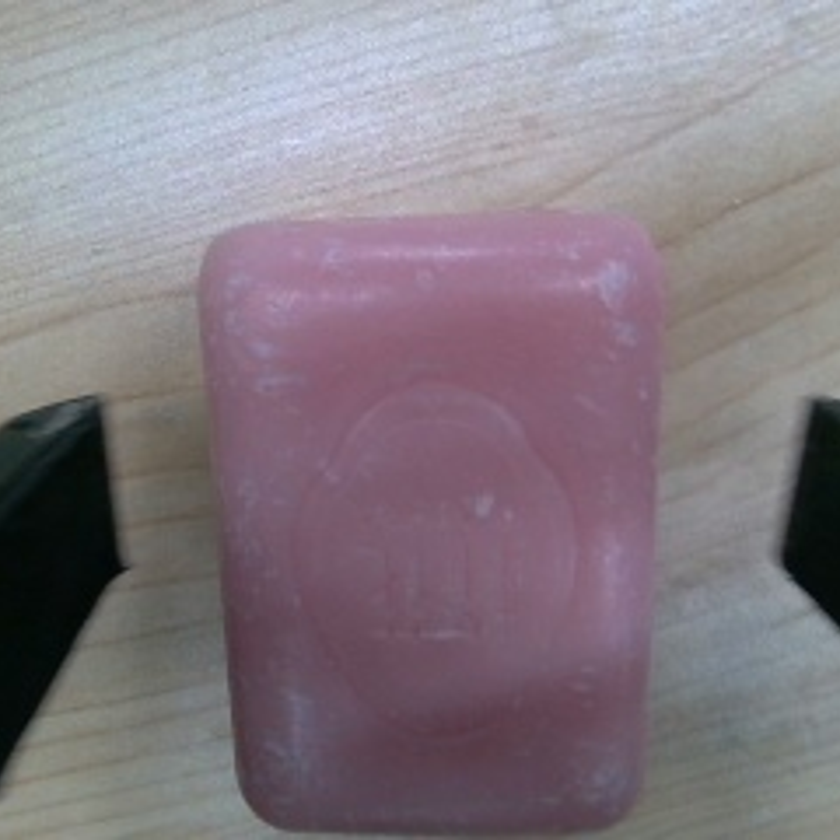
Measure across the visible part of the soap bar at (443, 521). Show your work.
True span ≈ 4.9 cm
Edges: (225, 521), (652, 521)
Apparent span = 652 - 225 = 427 px
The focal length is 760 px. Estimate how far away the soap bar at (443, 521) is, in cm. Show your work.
Depth = focal length × true span / apparent span = 760 × 4.9 / 427 = 8.7 cm
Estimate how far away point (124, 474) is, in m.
0.118
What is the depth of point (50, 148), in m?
0.108
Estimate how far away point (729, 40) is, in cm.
10.1
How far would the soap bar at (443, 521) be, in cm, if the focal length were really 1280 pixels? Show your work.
Depth = focal length × true span / apparent span = 1280 × 4.9 / 427 = 14.7 cm
